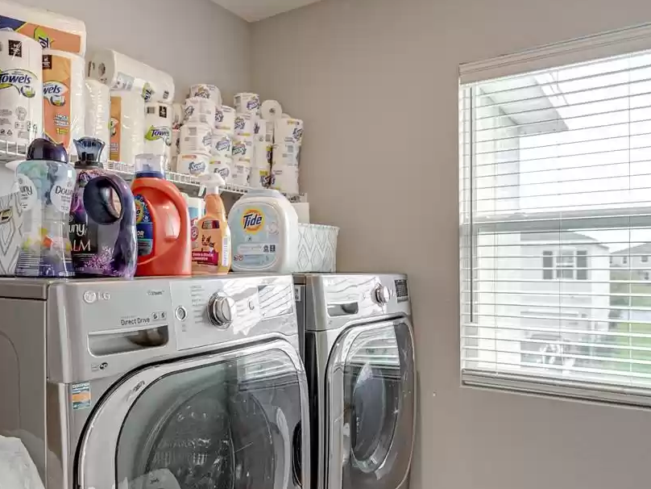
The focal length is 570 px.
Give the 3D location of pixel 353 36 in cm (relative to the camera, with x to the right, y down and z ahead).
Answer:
(10, -91, 262)

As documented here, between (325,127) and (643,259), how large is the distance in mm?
1349

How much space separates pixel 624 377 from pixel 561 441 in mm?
307

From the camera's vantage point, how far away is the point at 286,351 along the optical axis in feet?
5.00

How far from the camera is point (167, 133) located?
2061 mm

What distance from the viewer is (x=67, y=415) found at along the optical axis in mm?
962

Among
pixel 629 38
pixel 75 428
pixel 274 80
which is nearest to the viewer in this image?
pixel 75 428

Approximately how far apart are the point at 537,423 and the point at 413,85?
4.58 ft

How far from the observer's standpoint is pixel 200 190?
91.4 inches

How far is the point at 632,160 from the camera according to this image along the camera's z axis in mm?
2107

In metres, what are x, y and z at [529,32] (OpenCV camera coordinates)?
(0.73, -0.77, 2.26)

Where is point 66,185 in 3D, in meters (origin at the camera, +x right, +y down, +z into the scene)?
(-0.58, -0.13, 1.21)

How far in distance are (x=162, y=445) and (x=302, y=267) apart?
1094 millimetres

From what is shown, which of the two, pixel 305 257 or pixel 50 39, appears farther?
pixel 305 257

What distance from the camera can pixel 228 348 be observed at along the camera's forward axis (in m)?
1.33

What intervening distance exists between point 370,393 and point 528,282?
751 mm

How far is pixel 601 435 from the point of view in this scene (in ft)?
6.80

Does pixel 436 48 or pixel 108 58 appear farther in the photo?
pixel 436 48

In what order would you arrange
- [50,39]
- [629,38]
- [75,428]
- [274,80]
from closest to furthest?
[75,428] → [50,39] → [629,38] → [274,80]

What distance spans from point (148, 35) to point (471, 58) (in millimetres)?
1276

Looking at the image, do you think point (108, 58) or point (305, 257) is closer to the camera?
point (108, 58)

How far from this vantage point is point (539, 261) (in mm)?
2247

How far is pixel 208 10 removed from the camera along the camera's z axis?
2.64 m
